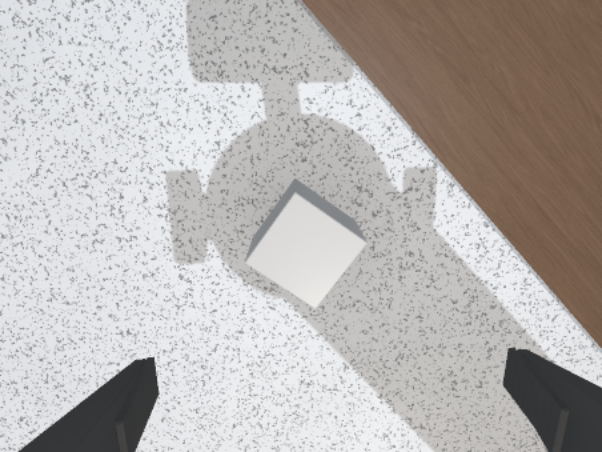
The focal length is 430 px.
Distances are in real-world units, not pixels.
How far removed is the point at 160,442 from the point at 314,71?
20.7cm

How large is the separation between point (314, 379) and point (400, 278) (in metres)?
0.070

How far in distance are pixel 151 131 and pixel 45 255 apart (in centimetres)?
8.0

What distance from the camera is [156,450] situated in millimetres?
232

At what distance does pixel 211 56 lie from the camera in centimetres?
18.0

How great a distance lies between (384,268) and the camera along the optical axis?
207 millimetres

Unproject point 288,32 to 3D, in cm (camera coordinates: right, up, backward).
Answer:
(-0.5, 8.1, -17.8)

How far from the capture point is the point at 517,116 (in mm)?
929

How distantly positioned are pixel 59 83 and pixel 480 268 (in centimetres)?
20.9

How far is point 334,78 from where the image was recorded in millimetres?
183

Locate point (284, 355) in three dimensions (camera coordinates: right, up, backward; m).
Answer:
(-0.008, -0.066, -0.218)

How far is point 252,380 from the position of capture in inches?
8.74

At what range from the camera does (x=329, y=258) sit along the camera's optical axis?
16.8 centimetres

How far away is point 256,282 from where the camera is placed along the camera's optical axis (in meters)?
0.207
